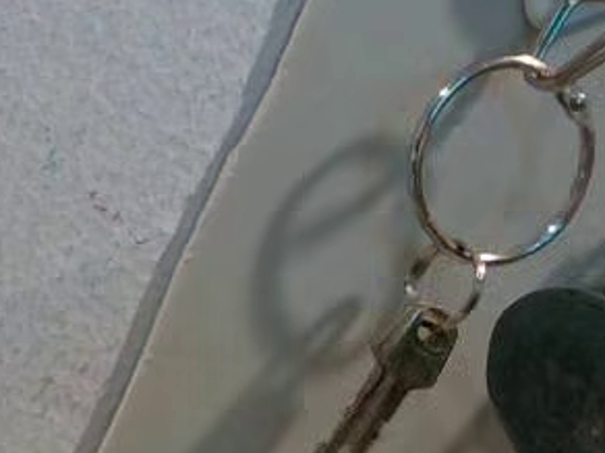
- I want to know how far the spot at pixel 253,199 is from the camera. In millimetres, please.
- 169 millimetres, roughly.
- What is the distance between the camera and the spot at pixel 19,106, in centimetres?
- I'd estimate 14.3 centimetres.
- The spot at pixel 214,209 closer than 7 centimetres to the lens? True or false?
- false
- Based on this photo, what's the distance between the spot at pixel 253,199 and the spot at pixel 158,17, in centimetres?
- It comes to 4.1 centimetres.
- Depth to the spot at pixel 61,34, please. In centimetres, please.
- Its depth is about 14.3 centimetres.
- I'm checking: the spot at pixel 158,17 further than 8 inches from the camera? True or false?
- false
